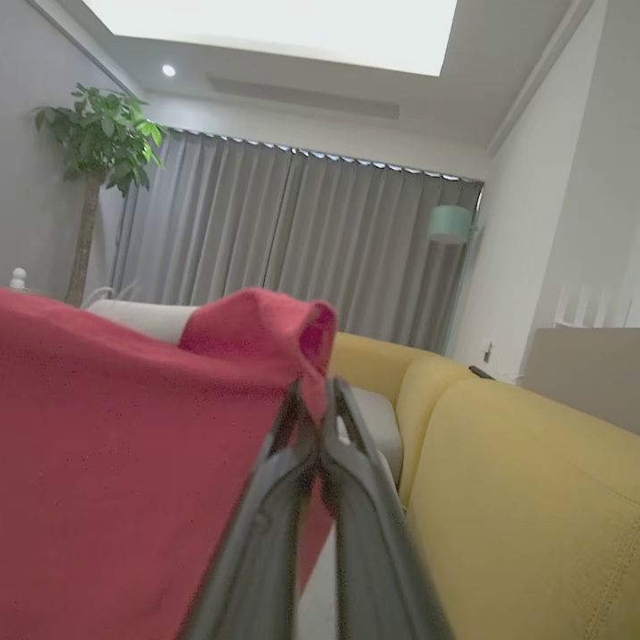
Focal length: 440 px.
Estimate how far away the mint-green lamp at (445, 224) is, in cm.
289.0
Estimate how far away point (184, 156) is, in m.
3.789
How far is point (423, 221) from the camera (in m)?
3.539
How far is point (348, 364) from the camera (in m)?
2.801
